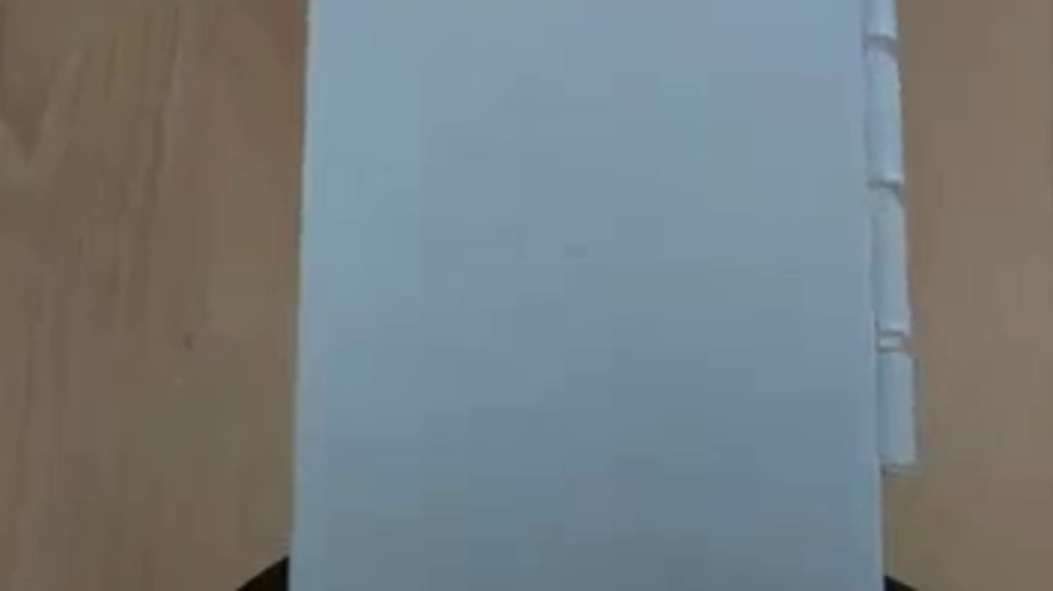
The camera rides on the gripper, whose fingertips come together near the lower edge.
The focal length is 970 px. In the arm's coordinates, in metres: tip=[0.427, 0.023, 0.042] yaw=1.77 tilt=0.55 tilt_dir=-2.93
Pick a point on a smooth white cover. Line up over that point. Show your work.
Smooth white cover: at (577, 270)
Going straight down, the gripper lands at: (572, 586)
Gap right in the picture ≈ -0.002 m
Gap up in the picture ≈ 0.025 m
Picture right, in the arm's axes = (cos(yaw), sin(yaw)) = (cos(1.77), sin(1.77)) = (-0.198, 0.980)
Picture up, in the arm's axes = (-sin(yaw), cos(yaw)) = (-0.980, -0.198)
Move = gap right * picture right + gap up * picture up = -0.002 * (-0.198, 0.980) + 0.025 * (-0.980, -0.198) = (-0.024, -0.007) m
Goal = tip + move = (0.427, 0.023) + (-0.024, -0.007) = (0.403, 0.016) m
Distance to move = sqrt((-0.024)^2 + (-0.007)^2) = 0.025 m
Lined up already (within 0.02 m)? 0.025 >= 0.02, so no
